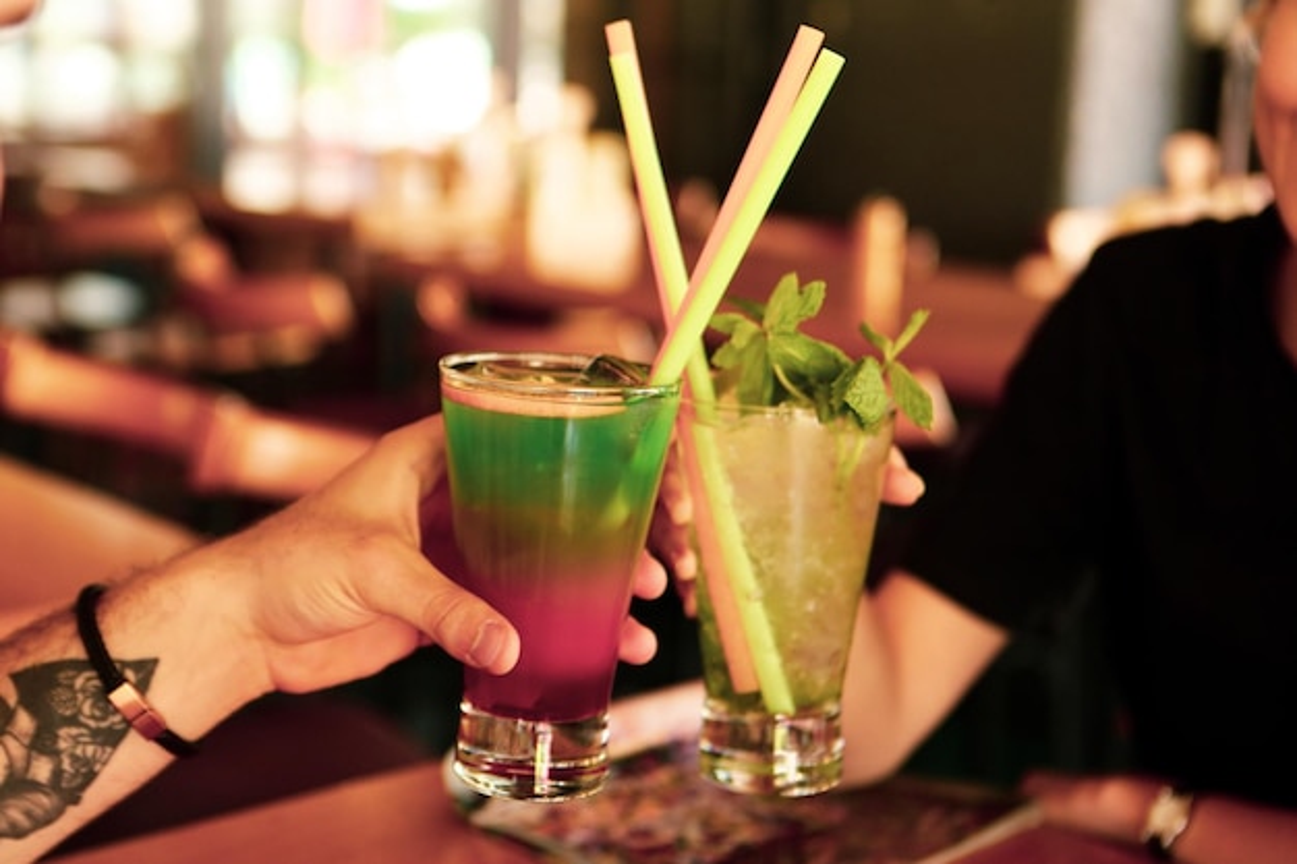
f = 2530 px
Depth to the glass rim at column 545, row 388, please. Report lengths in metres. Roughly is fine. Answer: 0.80 metres
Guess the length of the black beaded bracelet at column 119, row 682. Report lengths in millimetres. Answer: 67 millimetres
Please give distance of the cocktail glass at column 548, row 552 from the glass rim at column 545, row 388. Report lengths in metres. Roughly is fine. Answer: 0.05 metres
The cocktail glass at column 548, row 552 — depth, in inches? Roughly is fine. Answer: 32 inches
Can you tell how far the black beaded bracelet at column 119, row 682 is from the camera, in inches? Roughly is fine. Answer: 36 inches
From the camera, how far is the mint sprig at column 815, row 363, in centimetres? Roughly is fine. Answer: 86 centimetres
